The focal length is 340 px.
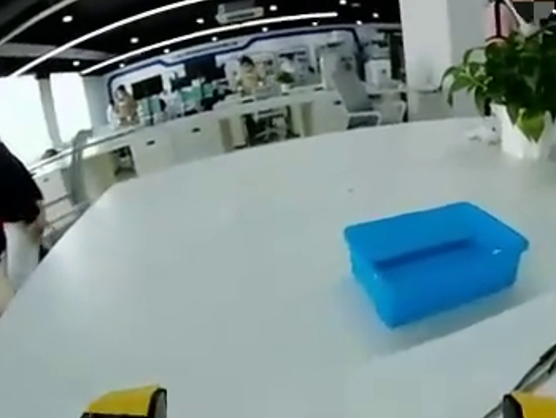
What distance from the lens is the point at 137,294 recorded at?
428 mm

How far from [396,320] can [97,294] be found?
0.420 m

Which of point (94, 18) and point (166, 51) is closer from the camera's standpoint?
point (94, 18)

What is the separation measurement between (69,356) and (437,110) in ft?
10.397

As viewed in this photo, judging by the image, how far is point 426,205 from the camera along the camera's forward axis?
1.663 feet

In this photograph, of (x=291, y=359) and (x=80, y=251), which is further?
(x=80, y=251)

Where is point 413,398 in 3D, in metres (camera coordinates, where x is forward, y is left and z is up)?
(0.211, -0.100, -0.146)

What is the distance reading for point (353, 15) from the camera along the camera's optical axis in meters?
4.632

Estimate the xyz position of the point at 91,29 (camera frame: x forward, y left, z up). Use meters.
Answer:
(3.905, 2.896, 2.654)

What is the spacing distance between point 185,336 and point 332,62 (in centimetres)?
311.3

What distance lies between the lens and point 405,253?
0.380 m

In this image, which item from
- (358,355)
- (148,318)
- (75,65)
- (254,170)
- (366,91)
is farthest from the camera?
(75,65)

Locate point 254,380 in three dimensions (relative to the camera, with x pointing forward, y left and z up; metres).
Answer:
(0.265, 0.025, -0.148)

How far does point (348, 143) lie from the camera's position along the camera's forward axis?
967mm

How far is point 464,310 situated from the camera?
281 millimetres

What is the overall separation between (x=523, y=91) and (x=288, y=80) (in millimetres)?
4290

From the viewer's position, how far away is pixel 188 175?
0.953m

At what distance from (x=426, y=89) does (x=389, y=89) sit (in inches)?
14.09

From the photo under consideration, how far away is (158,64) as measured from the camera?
501.2 centimetres

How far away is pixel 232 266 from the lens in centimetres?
45.1

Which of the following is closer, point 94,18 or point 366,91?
point 366,91

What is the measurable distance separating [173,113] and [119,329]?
477.5cm

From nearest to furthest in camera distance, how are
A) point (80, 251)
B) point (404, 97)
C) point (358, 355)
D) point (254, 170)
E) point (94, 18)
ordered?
point (358, 355) → point (80, 251) → point (254, 170) → point (404, 97) → point (94, 18)
